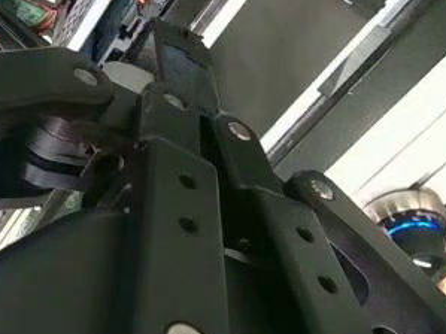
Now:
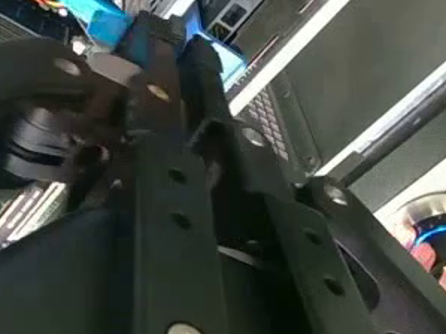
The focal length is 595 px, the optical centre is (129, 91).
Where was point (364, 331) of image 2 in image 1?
on the gripper
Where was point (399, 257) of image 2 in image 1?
on the gripper
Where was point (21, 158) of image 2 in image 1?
on the gripper
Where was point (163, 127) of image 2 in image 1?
on the gripper
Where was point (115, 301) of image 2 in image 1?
on the gripper
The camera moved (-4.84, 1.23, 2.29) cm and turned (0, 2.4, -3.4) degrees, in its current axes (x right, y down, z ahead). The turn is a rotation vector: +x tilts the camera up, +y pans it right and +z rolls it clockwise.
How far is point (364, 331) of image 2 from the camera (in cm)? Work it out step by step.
Same point in image 1: it moves with the camera, so can't triangulate
Depth ~ 7.7 cm
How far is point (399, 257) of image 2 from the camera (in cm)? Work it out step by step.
Same point in image 1: it moves with the camera, so can't triangulate
Depth ~ 10.4 cm
